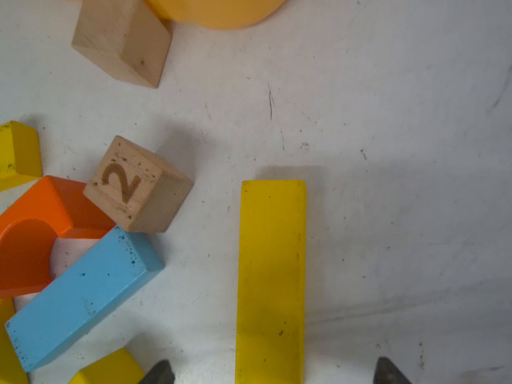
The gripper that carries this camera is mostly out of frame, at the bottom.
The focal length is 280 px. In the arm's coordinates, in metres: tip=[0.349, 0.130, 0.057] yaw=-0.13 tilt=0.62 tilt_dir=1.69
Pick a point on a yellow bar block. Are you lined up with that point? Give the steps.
Yellow bar block: pixel (270, 345)
Going straight down, the gripper lands at: (283, 350)
Offset right in the picture ≈ -0.006 m
Offset up in the picture ≈ 0.001 m
Picture right, in the arm's axes = (cos(yaw), sin(yaw)) = (cos(-0.13), sin(-0.13)) = (0.992, -0.130)
Picture up, in the arm's axes = (-sin(yaw), cos(yaw)) = (0.130, 0.992)
Move = offset right * picture right + offset up * picture up = -0.006 * (0.992, -0.130) + 0.001 * (0.130, 0.992) = (-0.006, 0.002) m
Target = tip + move = (0.349, 0.130) + (-0.006, 0.002) = (0.343, 0.132) m
Length of the move = sqrt((-0.006)^2 + 0.002^2) = 0.006 m
Lined up (within 0.02 m)? 0.006 < 0.02, so yes
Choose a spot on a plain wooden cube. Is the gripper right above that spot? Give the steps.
Plain wooden cube: pixel (137, 188)
Going straight down, the gripper lands at: (283, 350)
Offset right in the picture ≈ -0.062 m
Offset up in the picture ≈ 0.065 m
Picture right, in the arm's axes = (cos(yaw), sin(yaw)) = (cos(-0.13), sin(-0.13)) = (0.992, -0.130)
Picture up, in the arm's axes = (-sin(yaw), cos(yaw)) = (0.130, 0.992)
Move = offset right * picture right + offset up * picture up = -0.062 * (0.992, -0.130) + 0.065 * (0.130, 0.992) = (-0.053, 0.073) m
Target = tip + move = (0.349, 0.130) + (-0.053, 0.073) = (0.296, 0.203) m
Length of the move = sqrt((-0.053)^2 + 0.073^2) = 0.090 m
Lined up (within 0.02 m)? 0.090 >= 0.02, so no
